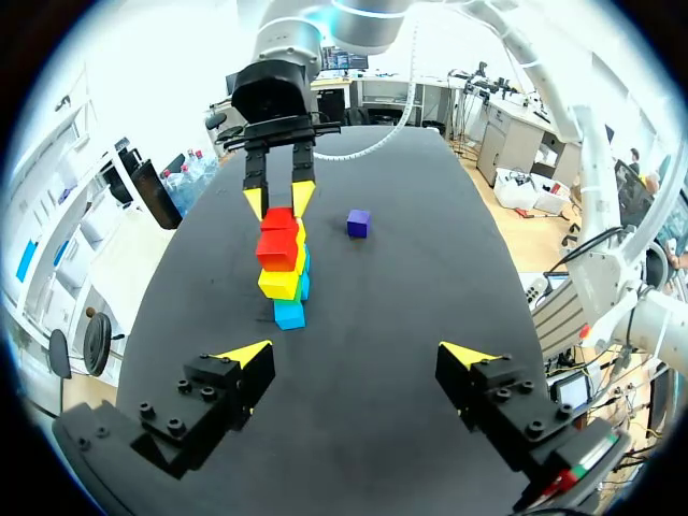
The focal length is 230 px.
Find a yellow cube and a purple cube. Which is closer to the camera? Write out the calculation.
Yellow cube: pixel (277, 285), depth ~ 20.6 cm
Purple cube: pixel (359, 217), depth ~ 34.1 cm
Compare the depths: 20.6 < 34.1
Closer: yellow cube
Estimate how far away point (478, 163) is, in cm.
185.3
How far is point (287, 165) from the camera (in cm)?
52.5
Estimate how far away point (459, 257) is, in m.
0.326
